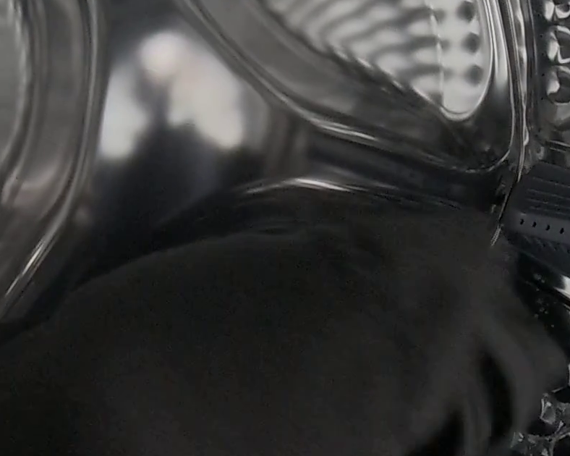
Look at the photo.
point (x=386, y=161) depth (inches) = 8.8
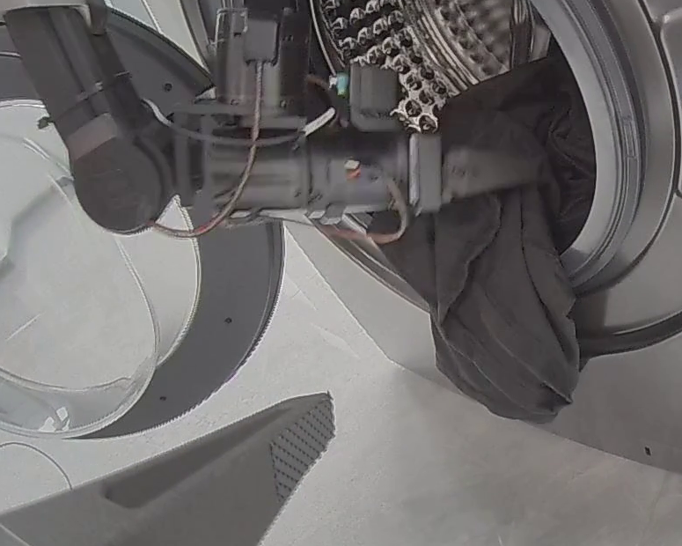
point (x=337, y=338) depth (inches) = 35.7
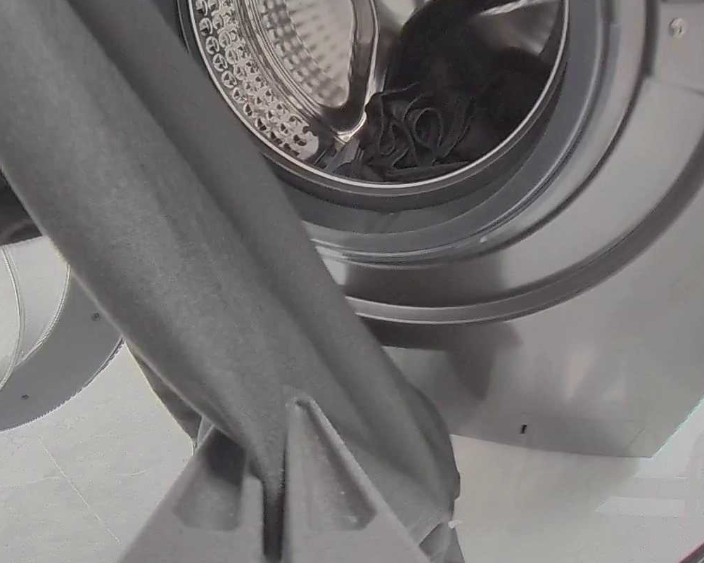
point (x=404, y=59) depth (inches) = 15.9
